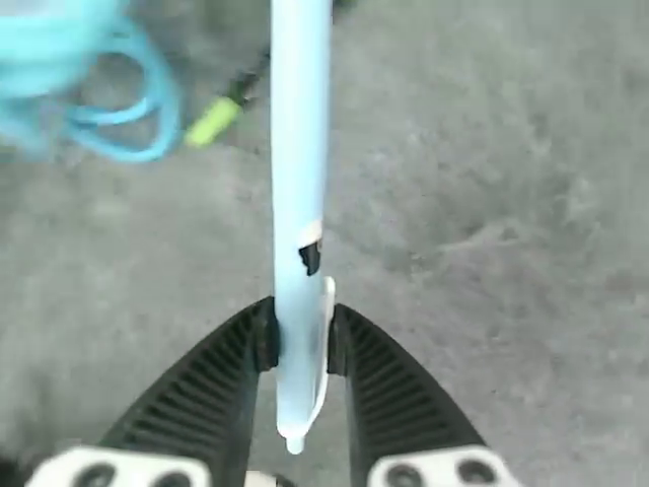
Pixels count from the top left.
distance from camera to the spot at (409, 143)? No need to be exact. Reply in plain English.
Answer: Approximately 9 inches.
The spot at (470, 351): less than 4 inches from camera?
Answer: no
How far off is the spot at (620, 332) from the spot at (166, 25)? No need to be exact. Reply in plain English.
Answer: Roughly 11 inches in a straight line.
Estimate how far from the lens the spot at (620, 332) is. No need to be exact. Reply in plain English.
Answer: Approximately 10 inches.
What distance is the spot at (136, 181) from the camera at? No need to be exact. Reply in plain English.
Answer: Approximately 8 inches.
